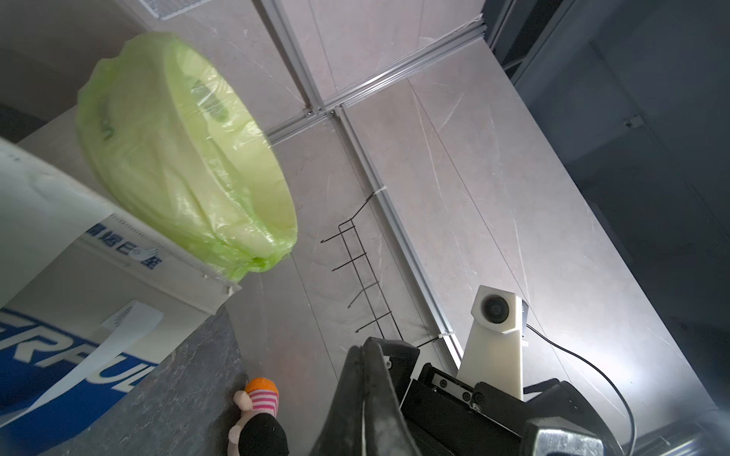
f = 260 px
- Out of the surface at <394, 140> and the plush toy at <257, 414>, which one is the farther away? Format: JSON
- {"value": "surface at <394, 140>"}
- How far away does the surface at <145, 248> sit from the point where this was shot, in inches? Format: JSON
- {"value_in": 7.2}
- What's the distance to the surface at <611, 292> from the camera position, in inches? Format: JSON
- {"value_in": 24.3}
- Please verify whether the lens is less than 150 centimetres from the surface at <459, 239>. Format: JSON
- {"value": true}
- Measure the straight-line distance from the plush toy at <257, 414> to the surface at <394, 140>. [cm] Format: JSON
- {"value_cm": 68.4}
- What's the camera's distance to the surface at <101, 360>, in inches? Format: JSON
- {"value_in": 7.4}
